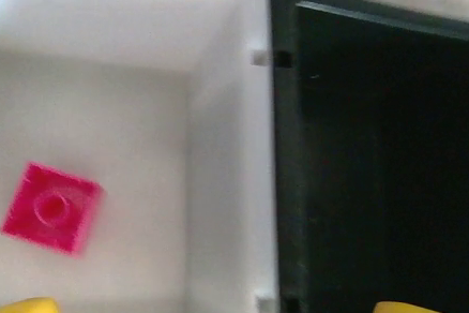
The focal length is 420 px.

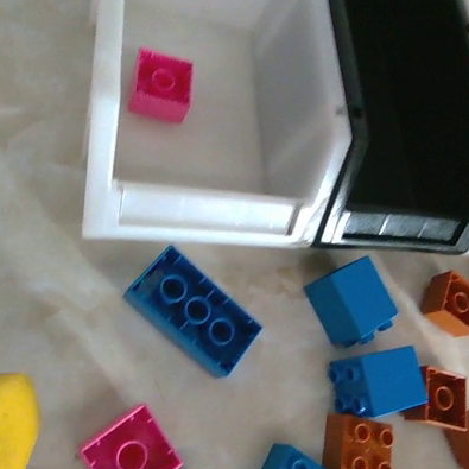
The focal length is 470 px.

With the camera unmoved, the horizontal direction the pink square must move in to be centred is right.
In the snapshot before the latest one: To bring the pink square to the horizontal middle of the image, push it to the right.
